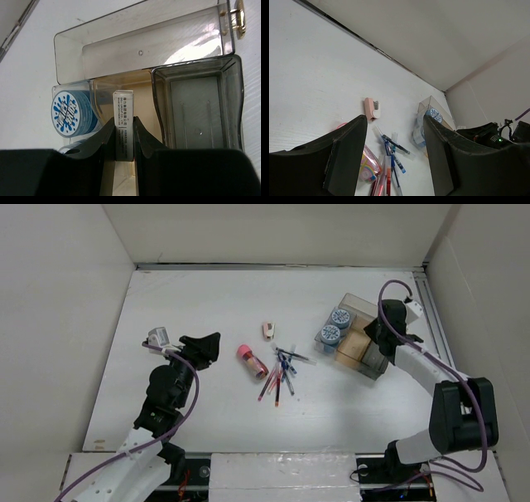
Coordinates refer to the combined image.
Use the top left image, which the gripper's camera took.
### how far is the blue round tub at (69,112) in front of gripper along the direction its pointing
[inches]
1.6 inches.

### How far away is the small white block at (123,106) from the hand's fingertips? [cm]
3.5 centimetres.

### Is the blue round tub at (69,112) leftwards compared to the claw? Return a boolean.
True

